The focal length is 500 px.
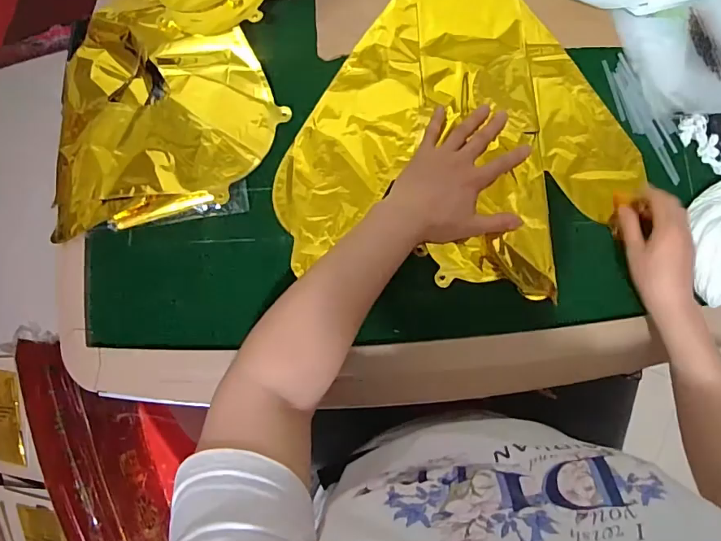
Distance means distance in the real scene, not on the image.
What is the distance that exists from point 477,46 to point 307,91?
0.638ft

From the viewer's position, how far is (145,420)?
763 mm

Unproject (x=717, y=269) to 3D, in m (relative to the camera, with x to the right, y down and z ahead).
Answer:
(0.362, 0.007, 0.419)

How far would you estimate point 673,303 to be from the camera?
0.386m

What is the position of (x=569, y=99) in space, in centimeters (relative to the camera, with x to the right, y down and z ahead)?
(23.1, -19.3, 50.3)

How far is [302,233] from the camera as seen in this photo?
491mm

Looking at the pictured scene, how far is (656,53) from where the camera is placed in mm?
494

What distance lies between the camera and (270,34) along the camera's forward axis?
521 millimetres

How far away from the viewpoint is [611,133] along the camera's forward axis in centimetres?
49.5

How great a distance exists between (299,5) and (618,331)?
1.658 ft

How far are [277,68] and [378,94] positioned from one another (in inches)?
4.65

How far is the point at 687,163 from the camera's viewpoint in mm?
485

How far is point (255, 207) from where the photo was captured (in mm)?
493

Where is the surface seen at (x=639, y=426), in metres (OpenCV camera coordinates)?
(0.378, 0.234, 0.605)

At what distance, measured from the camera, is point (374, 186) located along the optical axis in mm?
494
